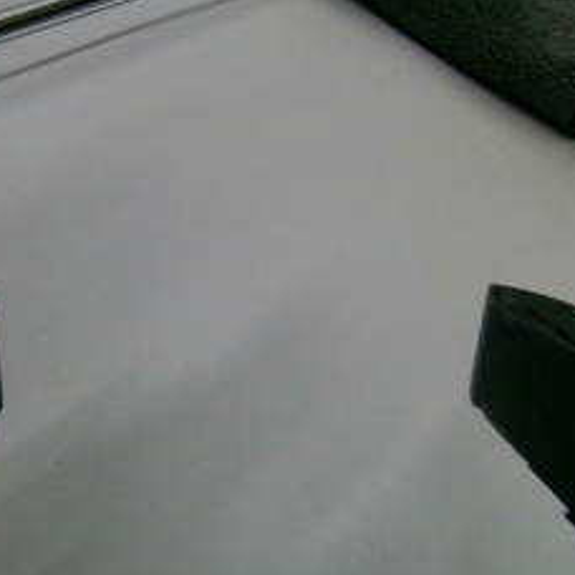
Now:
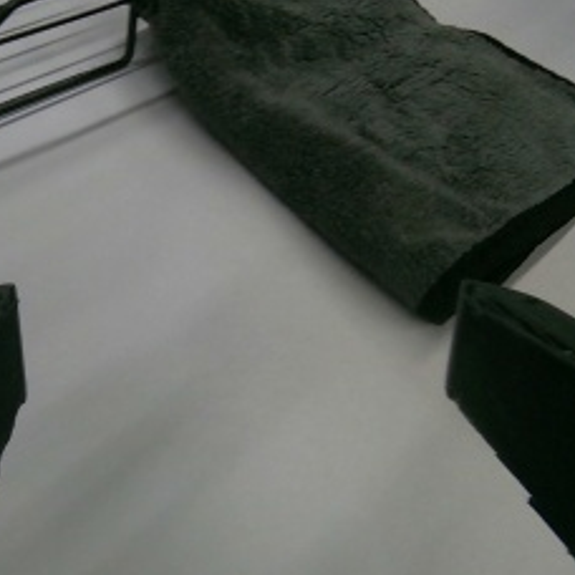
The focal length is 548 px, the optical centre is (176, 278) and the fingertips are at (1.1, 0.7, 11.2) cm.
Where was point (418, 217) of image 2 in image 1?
[571, 38]
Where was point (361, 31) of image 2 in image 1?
out of view
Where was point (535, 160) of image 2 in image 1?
out of view
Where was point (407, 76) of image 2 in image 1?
out of view
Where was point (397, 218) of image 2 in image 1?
[552, 38]
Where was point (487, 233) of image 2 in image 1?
out of view
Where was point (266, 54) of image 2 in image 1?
out of view
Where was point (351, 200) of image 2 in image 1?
[508, 27]
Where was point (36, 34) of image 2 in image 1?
out of view
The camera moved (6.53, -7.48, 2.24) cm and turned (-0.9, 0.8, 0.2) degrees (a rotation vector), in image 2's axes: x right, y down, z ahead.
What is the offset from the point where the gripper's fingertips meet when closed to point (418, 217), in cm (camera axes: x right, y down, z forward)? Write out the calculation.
In image 1: (571, 38)
Lens distortion: small
Corrected for the turn = (571, 38) rotated by (0.9, -0.8, -0.2) degrees = (561, 29)
Shift in y = 29 - 217 = -188 px
Pixels from centre = 29 - 278 = -249 px
Depth = (focal length × move down - pixels from centre × move ahead) / shift = (548 × (-7.48) - (-249) × 2.24) / (-188) = (-4099.04 - (-557.76)) / (-188) = -3541.28 / (-188) = 18.8 cm
Right of the camera = (x - centre x) × depth / focal length = (418 - 176) × 18.8 / 548 = 8.3 cm
Down from the camera = (y - centre y) × depth / focal length = (217 - 278) × 18.8 / 548 = -2.1 cm
Offset = (right, down, depth) - fingertips = (8.3, -2.1, 18.8) - (1.1, 0.7, 11.2) = (7.2, -2.8, 7.6) cm
Between the fingers? no
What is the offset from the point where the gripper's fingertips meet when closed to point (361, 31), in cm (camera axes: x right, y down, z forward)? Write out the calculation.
In image 1: out of view, so can't triangulate
Depth ≈ 24.5 cm
Right of the camera ≈ 8.3 cm
Down from the camera ≈ -11.2 cm
Offset = (right, down, depth) - fingertips = (8.3, -11.2, 24.5) - (1.1, 0.7, 11.2) = (7.2, -11.9, 13.3) cm
Between the fingers? no
